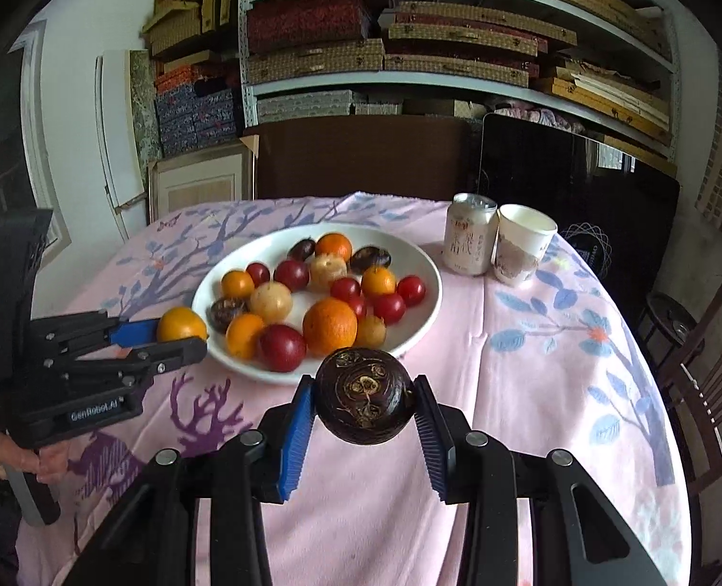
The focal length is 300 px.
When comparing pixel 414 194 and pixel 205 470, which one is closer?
pixel 205 470

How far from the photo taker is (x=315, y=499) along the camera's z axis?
0.515 feet

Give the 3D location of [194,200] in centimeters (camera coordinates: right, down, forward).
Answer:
(-75.7, -43.3, 114.7)

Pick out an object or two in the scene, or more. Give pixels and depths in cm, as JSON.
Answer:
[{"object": "can", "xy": [470, 234], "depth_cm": 31.9}, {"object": "dark purple fruit", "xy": [365, 394], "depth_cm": 10.4}]

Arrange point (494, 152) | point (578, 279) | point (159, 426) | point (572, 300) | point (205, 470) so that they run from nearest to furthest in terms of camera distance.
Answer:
point (205, 470), point (159, 426), point (572, 300), point (578, 279), point (494, 152)

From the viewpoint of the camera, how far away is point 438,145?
0.95 metres

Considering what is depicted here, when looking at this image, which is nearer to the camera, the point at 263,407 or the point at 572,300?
the point at 263,407

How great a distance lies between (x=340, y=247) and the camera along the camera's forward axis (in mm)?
338

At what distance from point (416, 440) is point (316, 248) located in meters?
0.24

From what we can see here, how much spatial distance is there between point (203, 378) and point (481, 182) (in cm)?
99.5

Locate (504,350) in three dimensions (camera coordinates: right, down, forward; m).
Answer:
(0.134, 0.053, 0.249)

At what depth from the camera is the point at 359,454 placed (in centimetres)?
18.4

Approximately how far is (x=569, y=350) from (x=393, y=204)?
39.8cm

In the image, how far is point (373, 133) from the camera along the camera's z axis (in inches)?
38.46

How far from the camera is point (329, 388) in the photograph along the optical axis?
10.9 cm

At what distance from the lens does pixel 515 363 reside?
236 mm

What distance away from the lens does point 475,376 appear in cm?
23.2

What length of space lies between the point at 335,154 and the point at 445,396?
104.1 cm
